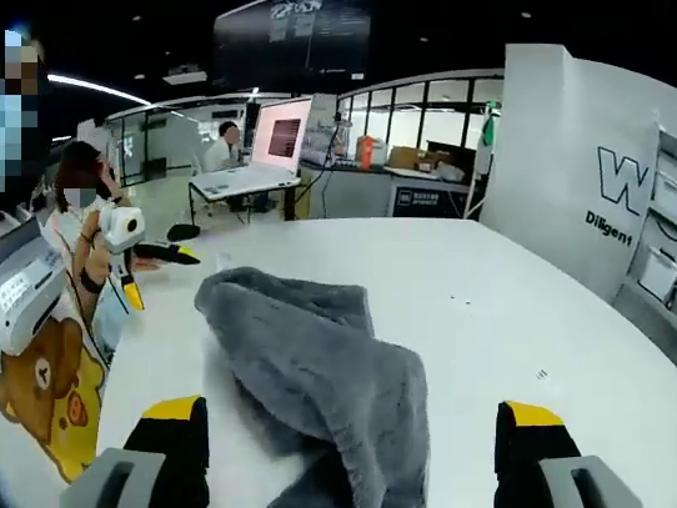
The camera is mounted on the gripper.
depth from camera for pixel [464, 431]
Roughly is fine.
0.22 m, roughly.
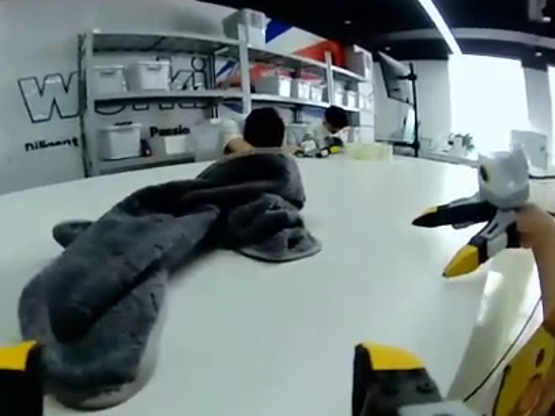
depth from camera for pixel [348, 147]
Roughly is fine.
1.67 m, roughly.
